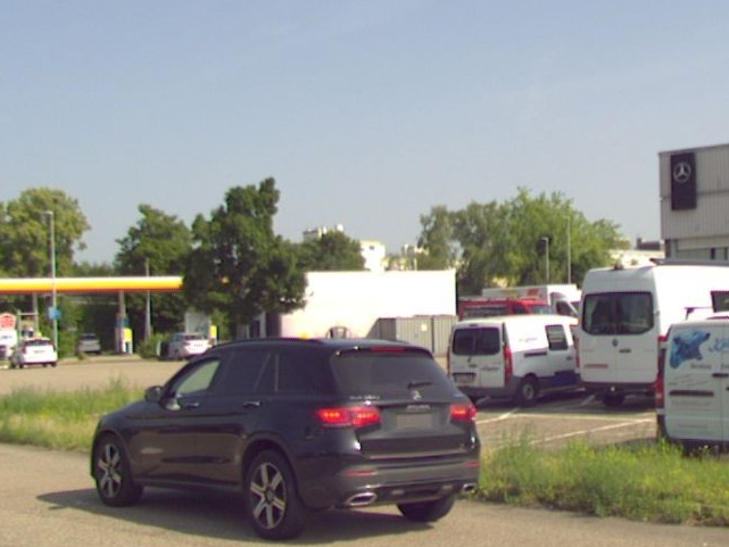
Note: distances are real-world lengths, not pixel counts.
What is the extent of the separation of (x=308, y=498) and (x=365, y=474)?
0.63 metres

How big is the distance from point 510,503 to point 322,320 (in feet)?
196

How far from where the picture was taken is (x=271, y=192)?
6399cm

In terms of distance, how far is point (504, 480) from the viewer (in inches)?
334

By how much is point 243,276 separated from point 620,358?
45.4 metres

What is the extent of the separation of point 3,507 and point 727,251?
1626 inches

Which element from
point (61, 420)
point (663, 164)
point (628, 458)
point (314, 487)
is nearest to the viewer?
point (314, 487)

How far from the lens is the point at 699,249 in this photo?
49406 millimetres

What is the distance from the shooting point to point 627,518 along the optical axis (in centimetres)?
1030

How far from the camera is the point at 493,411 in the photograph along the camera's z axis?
28.1 ft

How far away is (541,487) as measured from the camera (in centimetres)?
877

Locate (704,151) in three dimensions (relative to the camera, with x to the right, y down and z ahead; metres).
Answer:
(14.86, -5.12, 48.80)

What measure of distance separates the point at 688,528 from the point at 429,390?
3019mm

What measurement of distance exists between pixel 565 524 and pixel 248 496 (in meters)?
2.98

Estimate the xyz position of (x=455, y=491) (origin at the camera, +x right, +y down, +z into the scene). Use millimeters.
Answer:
(674, 1559, 8229)

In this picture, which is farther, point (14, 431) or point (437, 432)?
point (14, 431)

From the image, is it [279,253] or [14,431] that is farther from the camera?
[279,253]

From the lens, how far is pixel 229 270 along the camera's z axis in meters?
64.2

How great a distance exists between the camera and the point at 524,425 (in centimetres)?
872

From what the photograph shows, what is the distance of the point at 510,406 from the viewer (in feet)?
28.6

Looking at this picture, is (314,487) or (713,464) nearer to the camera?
(314,487)

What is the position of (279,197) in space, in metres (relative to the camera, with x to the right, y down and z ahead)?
(-4.67, -4.11, 64.37)

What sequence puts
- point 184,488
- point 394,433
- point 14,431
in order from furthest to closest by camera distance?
point 14,431 → point 184,488 → point 394,433
